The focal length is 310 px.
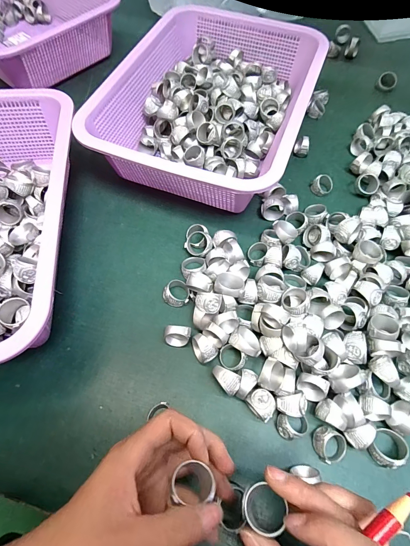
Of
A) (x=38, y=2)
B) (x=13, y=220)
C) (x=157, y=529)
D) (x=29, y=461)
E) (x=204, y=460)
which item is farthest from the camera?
(x=38, y=2)

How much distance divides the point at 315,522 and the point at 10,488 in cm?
22.7

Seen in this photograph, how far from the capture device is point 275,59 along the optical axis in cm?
43.9

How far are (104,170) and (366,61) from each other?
469 millimetres

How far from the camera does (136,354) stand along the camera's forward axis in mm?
289

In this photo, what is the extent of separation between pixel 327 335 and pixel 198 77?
14.07 inches

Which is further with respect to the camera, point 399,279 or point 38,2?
point 38,2

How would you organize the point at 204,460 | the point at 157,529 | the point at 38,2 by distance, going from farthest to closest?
the point at 38,2 → the point at 204,460 → the point at 157,529

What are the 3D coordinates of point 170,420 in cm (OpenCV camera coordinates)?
(-2.1, 9.1, 18.8)

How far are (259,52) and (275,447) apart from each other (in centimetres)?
49.9

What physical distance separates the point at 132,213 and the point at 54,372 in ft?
0.63

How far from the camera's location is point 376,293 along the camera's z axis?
0.972ft

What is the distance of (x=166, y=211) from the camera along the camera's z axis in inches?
14.54

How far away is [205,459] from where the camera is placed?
18.2 centimetres

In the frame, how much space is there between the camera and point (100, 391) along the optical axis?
272mm

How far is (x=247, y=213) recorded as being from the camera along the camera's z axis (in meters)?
0.37

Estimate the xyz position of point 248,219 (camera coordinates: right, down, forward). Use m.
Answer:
(0.051, -0.064, 0.364)

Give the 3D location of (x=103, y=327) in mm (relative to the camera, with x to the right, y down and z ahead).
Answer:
(-100, 54, 302)

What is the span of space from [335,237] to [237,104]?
0.20m

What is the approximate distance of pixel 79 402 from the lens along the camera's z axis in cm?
26.7

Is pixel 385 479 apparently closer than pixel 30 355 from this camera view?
Yes

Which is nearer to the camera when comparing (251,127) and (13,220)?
(13,220)

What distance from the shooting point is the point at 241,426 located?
0.855 ft
